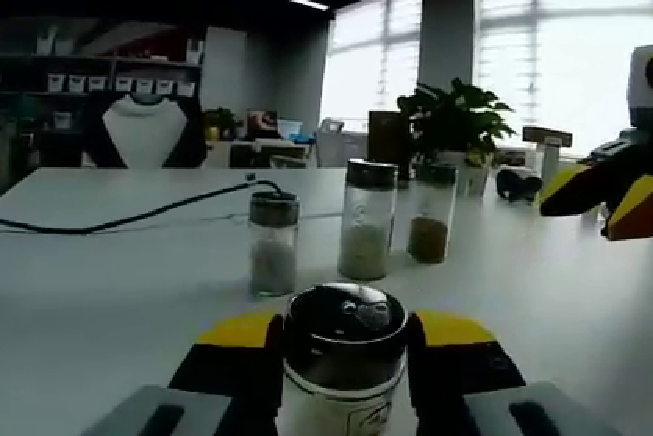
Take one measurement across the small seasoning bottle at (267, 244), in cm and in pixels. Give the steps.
Real size ≈ 4.1 cm
Opposite edges: (250, 244), (296, 244)
Apparent size = 296 − 250 = 46 px
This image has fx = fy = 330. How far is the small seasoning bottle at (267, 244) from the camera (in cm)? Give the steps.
Distance = focal length × real size ÷ apparent size = 330 × 4.1 ÷ 46 = 29.4 cm
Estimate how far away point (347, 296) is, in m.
0.120
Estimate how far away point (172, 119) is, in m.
1.062
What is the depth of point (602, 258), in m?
0.405
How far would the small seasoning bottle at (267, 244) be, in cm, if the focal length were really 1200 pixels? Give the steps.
Distance = focal length × real size ÷ apparent size = 1200 × 4.1 ÷ 46 = 107.0 cm
